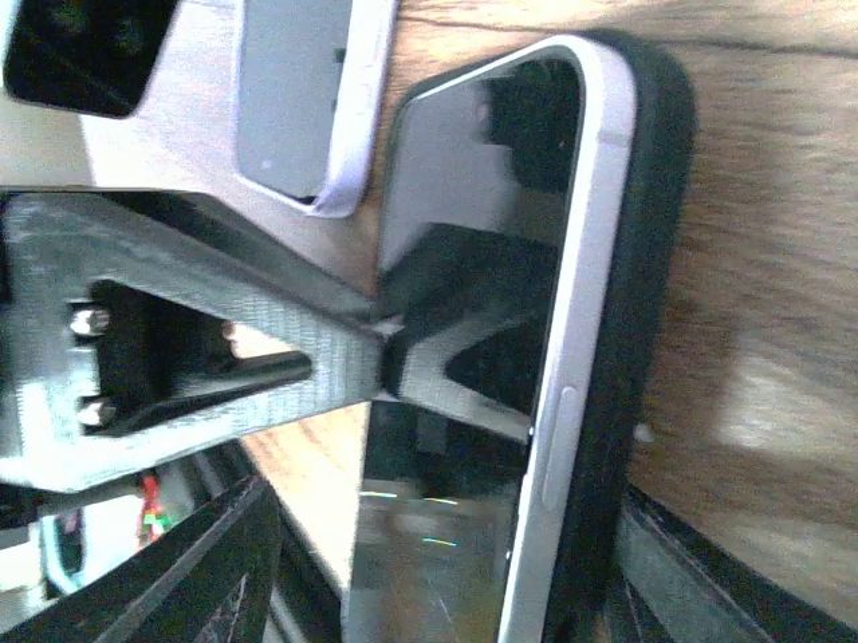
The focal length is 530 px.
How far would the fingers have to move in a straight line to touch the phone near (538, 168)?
0.062 metres.

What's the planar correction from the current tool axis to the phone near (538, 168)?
Right by 0.015 metres and up by 0.059 metres.

